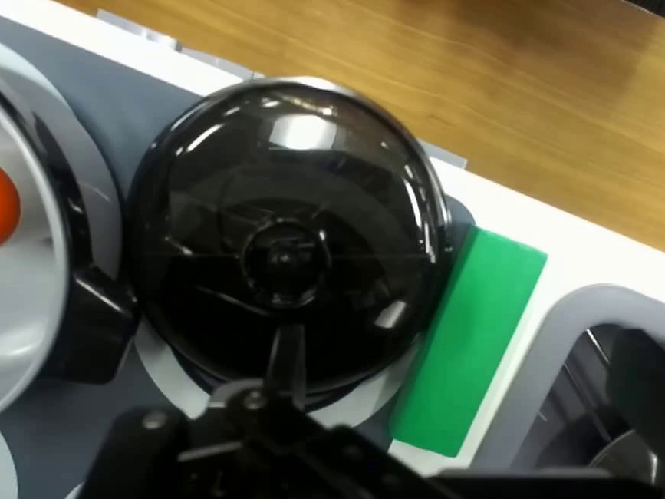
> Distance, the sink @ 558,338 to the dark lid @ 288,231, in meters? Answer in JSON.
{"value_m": 0.117}
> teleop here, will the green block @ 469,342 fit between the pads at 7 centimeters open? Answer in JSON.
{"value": true}
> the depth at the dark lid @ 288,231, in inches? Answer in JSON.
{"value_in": 8.0}
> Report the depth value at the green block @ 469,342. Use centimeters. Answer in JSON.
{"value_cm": 21.5}
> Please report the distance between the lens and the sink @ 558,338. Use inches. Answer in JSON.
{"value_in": 9.0}
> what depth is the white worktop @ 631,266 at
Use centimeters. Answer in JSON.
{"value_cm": 22.4}
